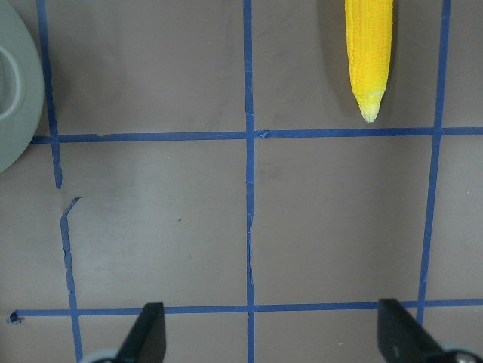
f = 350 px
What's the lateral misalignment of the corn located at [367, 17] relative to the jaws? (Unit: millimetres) right: 119 mm
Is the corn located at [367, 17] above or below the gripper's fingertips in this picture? above
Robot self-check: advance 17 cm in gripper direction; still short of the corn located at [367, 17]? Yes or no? yes
